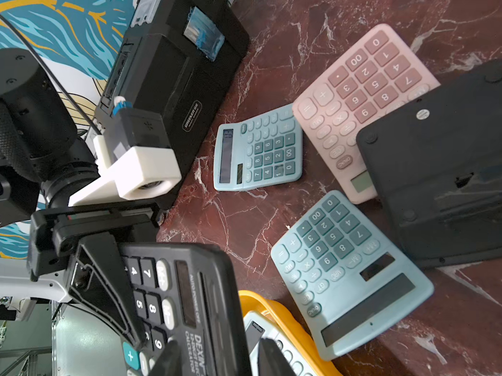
Q: To pick up the larger teal calculator at x=348, y=272, how wide is it across? (in inches)
A: 5.7
Q: Guess how far the pink calculator at x=359, y=97 is from the lens. (in inches)
A: 10.5
Q: How far is the face-down black calculator at x=467, y=164 from the small teal calculator at x=258, y=153? (in inches)
A: 9.5
